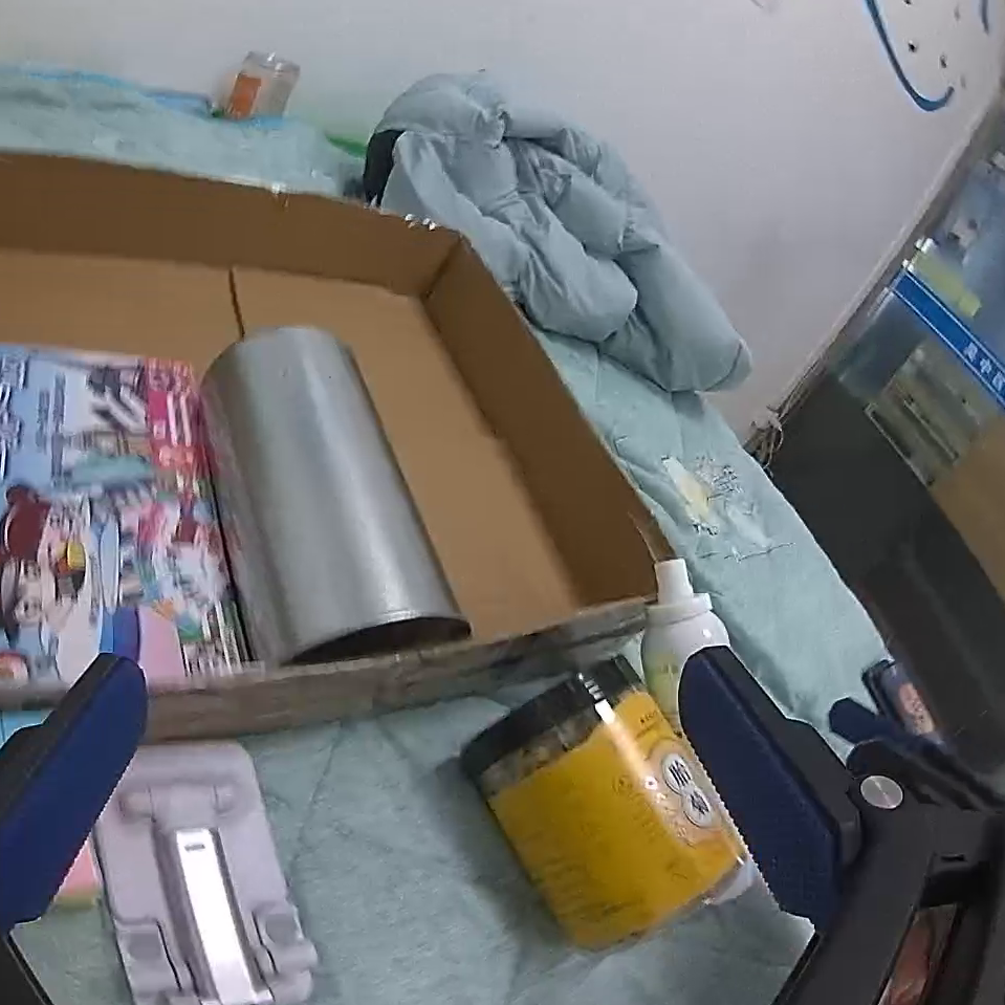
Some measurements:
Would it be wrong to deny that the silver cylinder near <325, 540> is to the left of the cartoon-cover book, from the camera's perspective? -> no
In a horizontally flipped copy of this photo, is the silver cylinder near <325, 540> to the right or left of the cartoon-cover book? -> left
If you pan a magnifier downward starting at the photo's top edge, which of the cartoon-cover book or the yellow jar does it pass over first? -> the cartoon-cover book
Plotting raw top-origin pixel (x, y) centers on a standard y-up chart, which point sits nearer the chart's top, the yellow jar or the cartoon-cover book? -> the yellow jar
